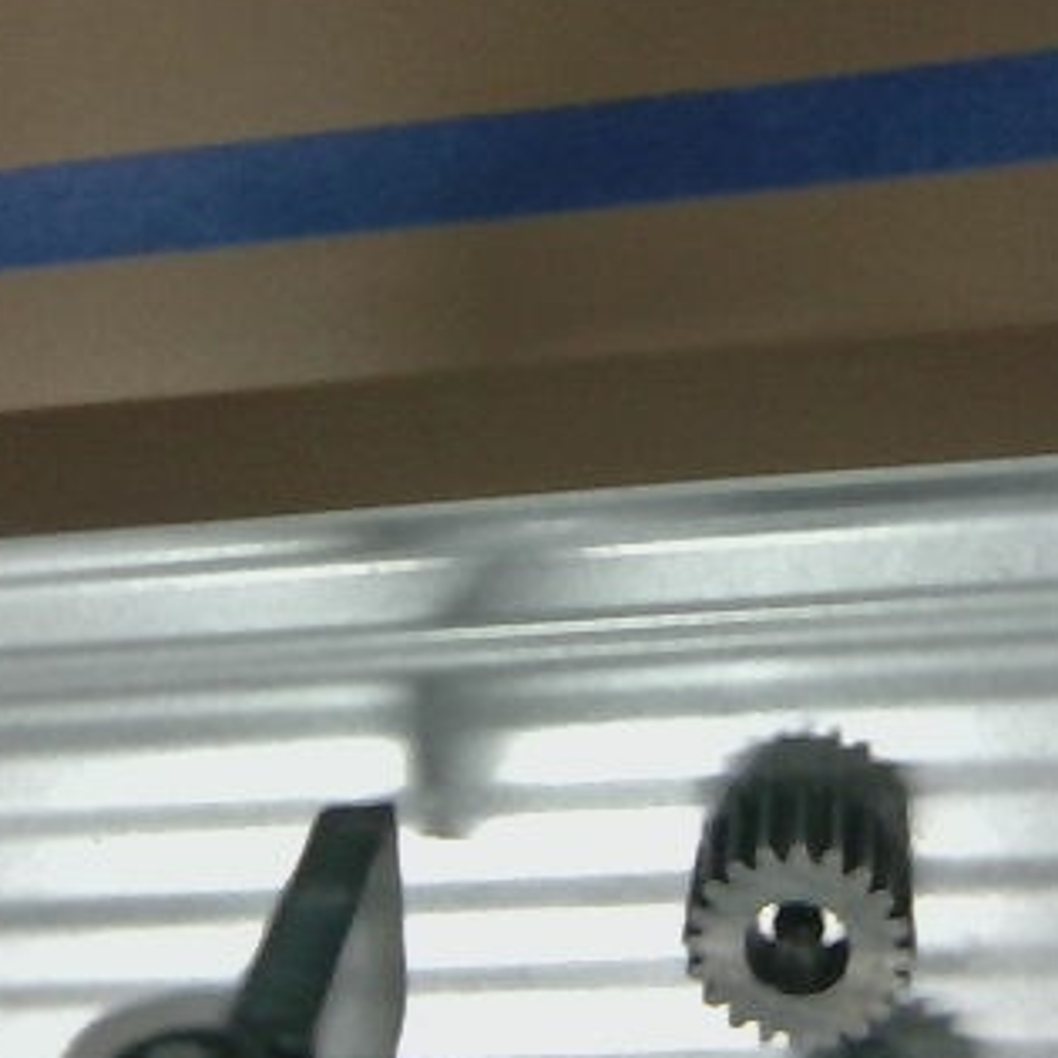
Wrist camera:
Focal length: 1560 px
object width the gear near [801, 942]: 20 mm.
the gear near [801, 942] camera distance: 149 mm.
